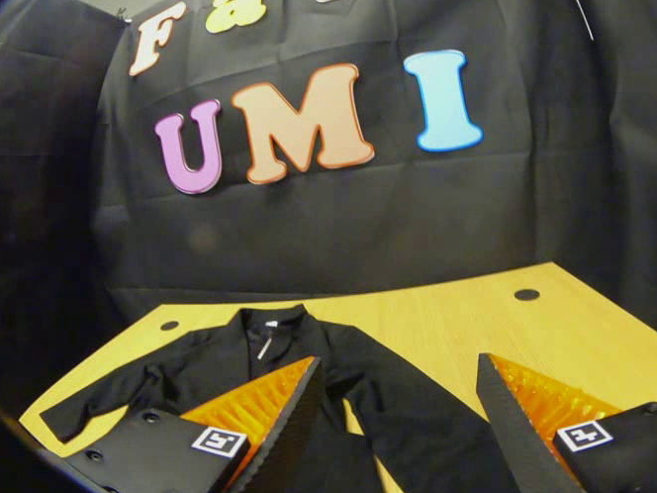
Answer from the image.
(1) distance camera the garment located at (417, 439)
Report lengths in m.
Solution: 0.286 m.
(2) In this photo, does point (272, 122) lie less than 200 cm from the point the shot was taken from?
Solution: Yep.
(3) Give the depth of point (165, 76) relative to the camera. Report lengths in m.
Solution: 0.853 m.
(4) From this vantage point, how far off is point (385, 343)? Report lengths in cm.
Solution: 51.6 cm.
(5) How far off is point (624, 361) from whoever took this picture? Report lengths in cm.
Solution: 28.2 cm.
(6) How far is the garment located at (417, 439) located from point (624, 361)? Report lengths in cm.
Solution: 31.8 cm.
